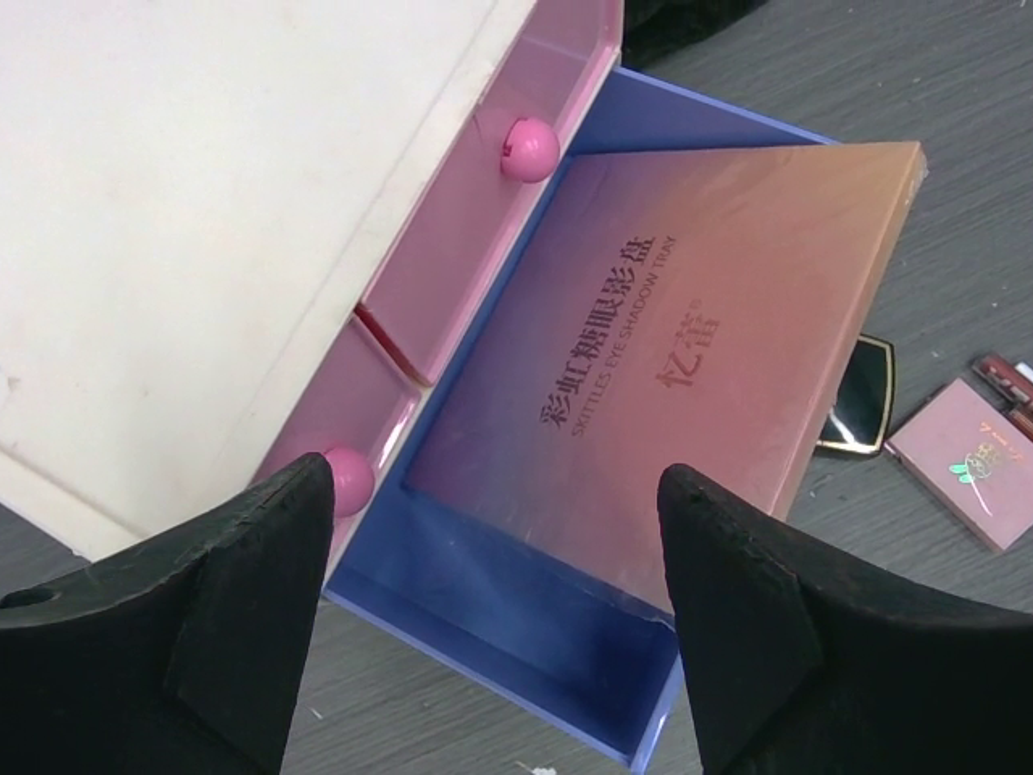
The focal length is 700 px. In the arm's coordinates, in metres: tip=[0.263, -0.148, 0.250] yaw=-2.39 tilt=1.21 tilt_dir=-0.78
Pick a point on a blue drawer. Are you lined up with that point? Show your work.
Blue drawer: at (528, 625)
Where the gripper would land if lowered vertically: (525, 537)
Error right in the image ~ -0.003 m
Error up in the image ~ -0.029 m
Image right, in the arm's axes = (cos(yaw), sin(yaw)) = (cos(-2.39), sin(-2.39)) = (-0.731, -0.683)
Image up, in the arm's axes = (-sin(yaw), cos(yaw)) = (0.683, -0.731)
Move = error right * image right + error up * image up = -0.003 * (-0.731, -0.683) + (-0.029) * (0.683, -0.731) = (-0.018, 0.023) m
Target = tip + move = (0.263, -0.148) + (-0.018, 0.023) = (0.245, -0.125) m
Length of the move = sqrt((-0.018)**2 + 0.023**2) = 0.029 m
Lined up (within 0.02 m)? 0.029 >= 0.02, so no
